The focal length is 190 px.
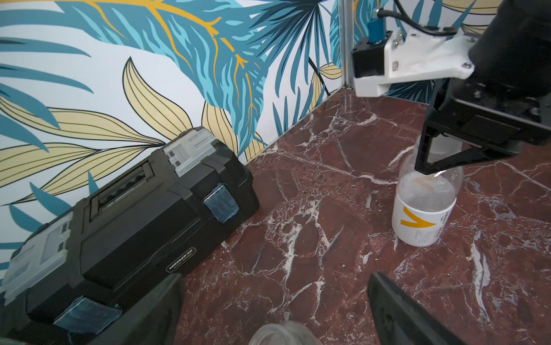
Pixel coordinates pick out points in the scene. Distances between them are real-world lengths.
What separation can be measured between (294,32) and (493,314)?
2.264 ft

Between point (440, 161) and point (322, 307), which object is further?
point (322, 307)

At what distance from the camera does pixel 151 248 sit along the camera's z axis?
0.331 metres

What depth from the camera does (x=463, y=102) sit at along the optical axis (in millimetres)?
140

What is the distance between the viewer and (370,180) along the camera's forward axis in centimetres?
44.2

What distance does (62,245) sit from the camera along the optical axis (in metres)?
0.314

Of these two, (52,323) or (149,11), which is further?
(149,11)

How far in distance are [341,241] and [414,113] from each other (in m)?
0.419

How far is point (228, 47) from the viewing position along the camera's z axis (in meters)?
0.484

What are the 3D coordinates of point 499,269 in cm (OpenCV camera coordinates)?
(33.1, 13.5, 28.4)

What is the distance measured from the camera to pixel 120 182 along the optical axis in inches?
15.30

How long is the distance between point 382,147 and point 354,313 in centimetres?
36.1

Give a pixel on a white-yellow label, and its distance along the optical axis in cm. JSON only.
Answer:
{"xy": [423, 216], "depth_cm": 26.3}

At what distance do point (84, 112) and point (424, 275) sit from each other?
0.659m

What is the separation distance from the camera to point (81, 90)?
35.9 centimetres

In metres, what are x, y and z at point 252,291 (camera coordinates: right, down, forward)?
(-0.042, 0.210, 0.360)

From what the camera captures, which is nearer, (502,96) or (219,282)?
(502,96)

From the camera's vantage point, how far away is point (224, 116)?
0.546 m

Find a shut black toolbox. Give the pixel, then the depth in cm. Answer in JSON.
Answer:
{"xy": [133, 215], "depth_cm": 31.8}
